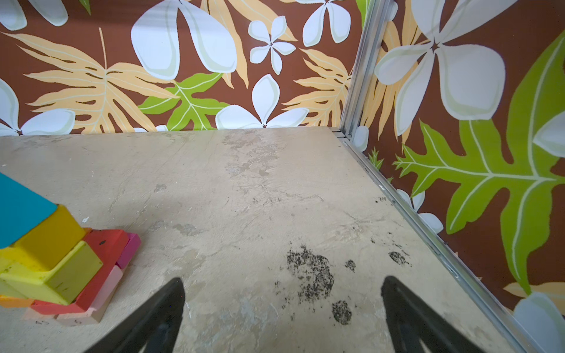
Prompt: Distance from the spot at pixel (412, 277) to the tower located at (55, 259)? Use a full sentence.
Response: From the tower located at (55, 259) to the spot at pixel (412, 277) it is 30.2 centimeters.

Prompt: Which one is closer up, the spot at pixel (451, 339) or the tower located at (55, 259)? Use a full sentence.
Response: Depth-wise, of the spot at pixel (451, 339) and the tower located at (55, 259), the nearer is the spot at pixel (451, 339).

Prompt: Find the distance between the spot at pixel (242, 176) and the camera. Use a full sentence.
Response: Measured from the camera, the spot at pixel (242, 176) is 32.5 centimeters away.

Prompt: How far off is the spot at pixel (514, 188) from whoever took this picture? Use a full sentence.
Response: The spot at pixel (514, 188) has a depth from the camera of 22.3 centimeters.

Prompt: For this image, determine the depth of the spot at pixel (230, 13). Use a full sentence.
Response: The estimated depth of the spot at pixel (230, 13) from the camera is 36.5 centimeters.

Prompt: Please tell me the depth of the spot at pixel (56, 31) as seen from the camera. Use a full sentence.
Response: The spot at pixel (56, 31) lies at roughly 33.4 centimeters from the camera.

